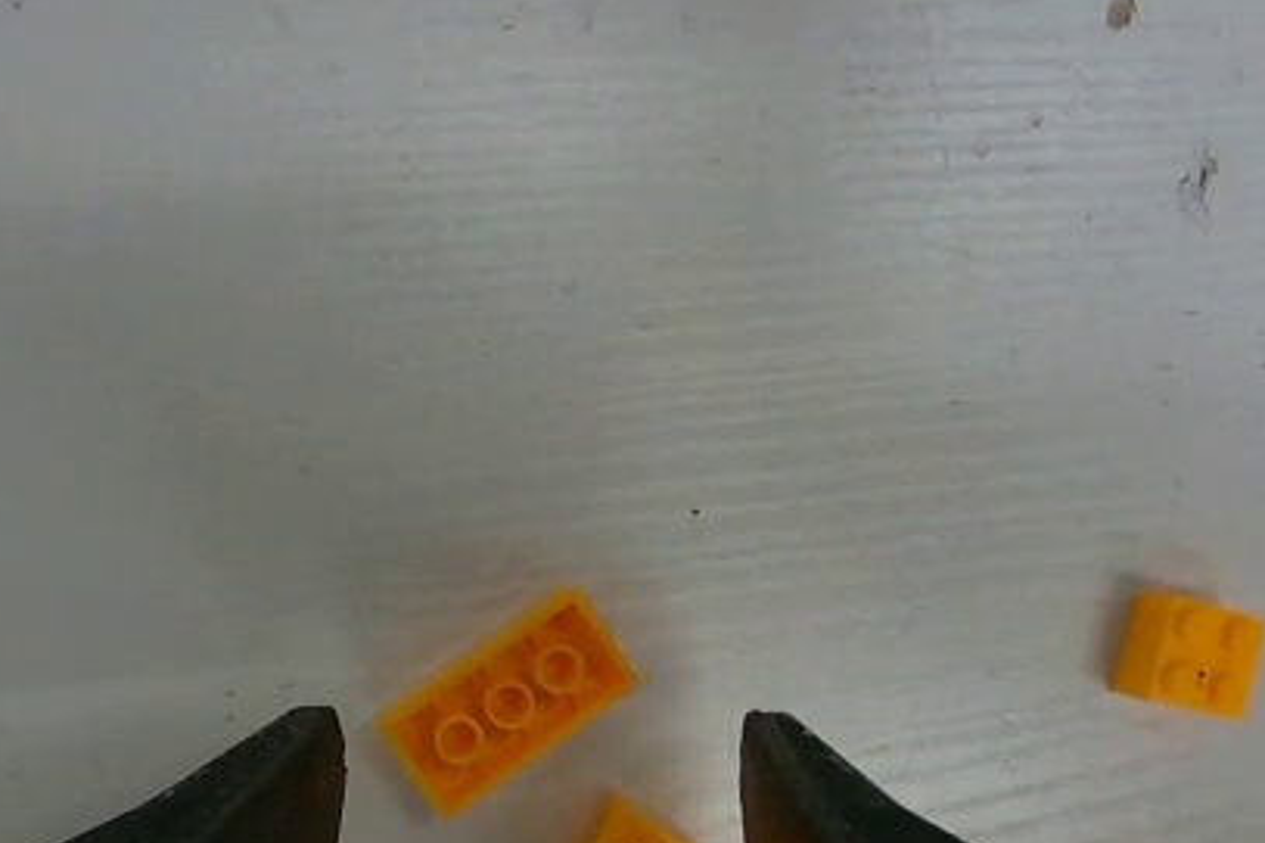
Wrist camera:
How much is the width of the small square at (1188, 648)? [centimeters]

approx. 1.9 cm

